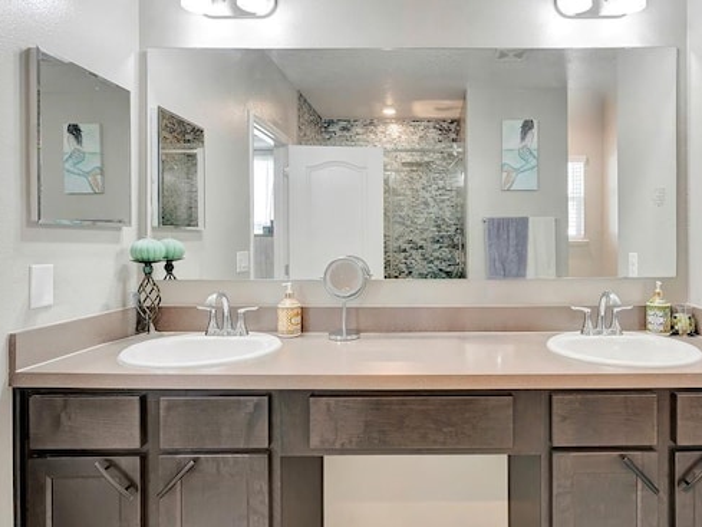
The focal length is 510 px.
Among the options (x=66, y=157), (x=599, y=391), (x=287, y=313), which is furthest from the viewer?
(x=287, y=313)

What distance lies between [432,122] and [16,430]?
1605mm

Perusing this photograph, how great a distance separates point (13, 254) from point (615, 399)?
1.62 metres

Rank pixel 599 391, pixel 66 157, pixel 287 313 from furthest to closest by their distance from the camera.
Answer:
pixel 287 313 → pixel 66 157 → pixel 599 391

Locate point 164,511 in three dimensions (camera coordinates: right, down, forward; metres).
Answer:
(-0.49, 0.65, 1.37)

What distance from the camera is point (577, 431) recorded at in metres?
1.30

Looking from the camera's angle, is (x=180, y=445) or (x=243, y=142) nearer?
(x=180, y=445)

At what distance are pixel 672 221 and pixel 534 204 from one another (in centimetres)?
52

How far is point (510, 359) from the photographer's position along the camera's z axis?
57.3 inches

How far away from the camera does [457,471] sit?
1992 millimetres

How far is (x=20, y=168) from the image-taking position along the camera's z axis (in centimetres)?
143

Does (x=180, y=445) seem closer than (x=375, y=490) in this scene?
Yes

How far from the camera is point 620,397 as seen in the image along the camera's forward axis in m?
1.29

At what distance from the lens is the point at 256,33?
6.39ft

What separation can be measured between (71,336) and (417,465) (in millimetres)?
1320

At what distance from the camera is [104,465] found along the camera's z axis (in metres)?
1.37

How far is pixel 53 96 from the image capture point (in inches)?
59.7

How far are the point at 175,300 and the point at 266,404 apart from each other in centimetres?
81

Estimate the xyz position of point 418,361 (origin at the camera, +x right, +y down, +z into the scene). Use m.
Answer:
(0.20, 0.28, 1.47)

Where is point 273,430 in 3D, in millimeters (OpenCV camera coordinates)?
(-203, 441, 1366)

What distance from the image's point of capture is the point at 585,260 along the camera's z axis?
6.12 feet

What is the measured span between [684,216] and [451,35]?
1106 millimetres
